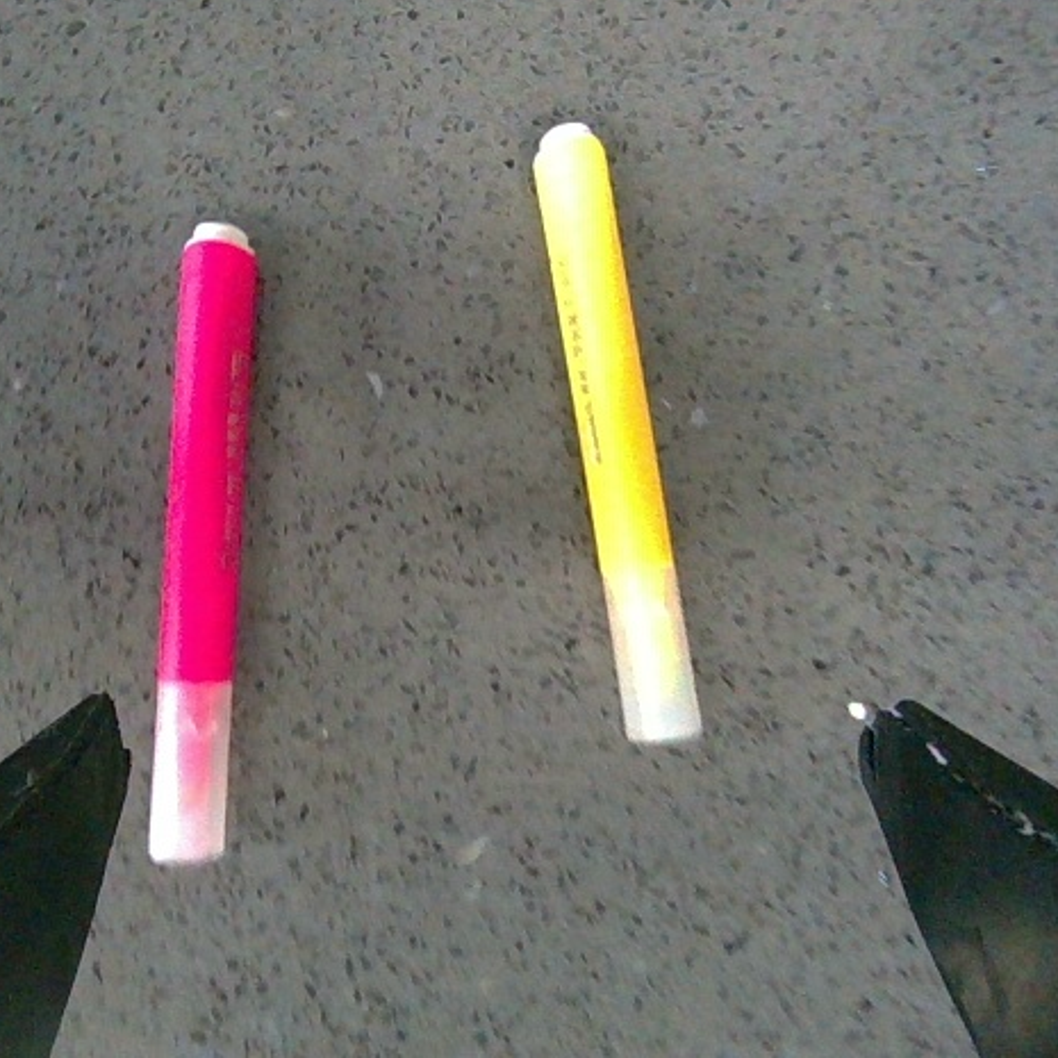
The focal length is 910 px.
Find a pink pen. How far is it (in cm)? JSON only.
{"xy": [219, 267], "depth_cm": 18.6}
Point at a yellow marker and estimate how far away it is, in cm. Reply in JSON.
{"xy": [574, 183], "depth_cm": 18.8}
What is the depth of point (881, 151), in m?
0.200
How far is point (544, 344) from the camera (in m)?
0.196
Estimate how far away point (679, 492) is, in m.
0.192
